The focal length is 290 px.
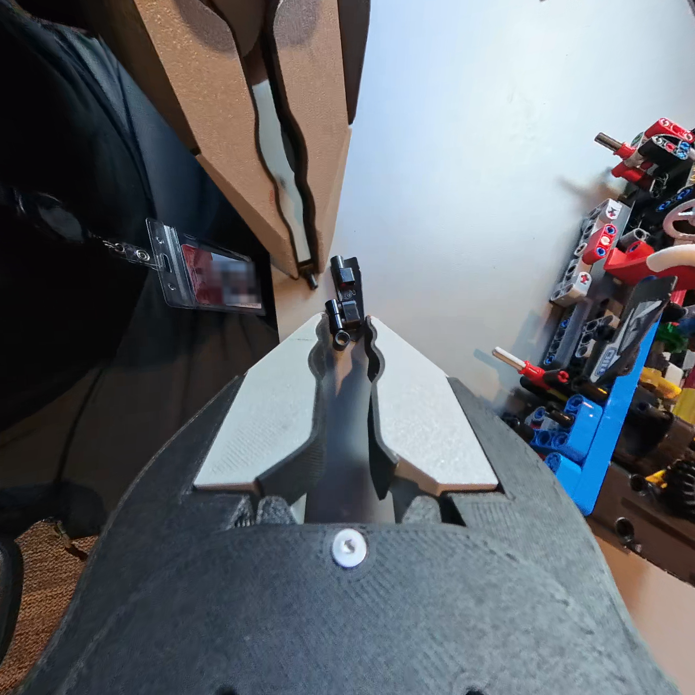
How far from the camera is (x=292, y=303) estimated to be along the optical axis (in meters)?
0.154

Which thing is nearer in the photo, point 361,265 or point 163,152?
point 361,265

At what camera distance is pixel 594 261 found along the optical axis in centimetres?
15.9

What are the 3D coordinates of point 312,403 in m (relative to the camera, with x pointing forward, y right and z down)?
(0.082, -0.010, 0.016)

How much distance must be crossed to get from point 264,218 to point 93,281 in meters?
0.140

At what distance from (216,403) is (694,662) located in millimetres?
241

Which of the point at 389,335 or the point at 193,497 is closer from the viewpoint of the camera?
the point at 193,497

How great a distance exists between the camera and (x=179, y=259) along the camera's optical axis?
0.190 metres

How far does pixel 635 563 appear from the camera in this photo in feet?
0.464

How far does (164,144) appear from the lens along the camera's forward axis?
19.5 cm

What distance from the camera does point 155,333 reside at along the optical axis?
0.716 feet

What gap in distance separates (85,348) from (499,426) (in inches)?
9.54

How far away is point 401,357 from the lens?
105 millimetres

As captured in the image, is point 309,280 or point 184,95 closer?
point 184,95

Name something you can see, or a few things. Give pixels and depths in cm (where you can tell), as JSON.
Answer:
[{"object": "hanging badge holder", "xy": [210, 278]}, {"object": "black sub-assembly", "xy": [348, 293], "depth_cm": 15.4}]

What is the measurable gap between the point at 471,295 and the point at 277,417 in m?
0.134

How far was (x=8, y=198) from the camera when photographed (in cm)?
14.8

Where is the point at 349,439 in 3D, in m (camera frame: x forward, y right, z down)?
(0.141, 0.001, 0.045)
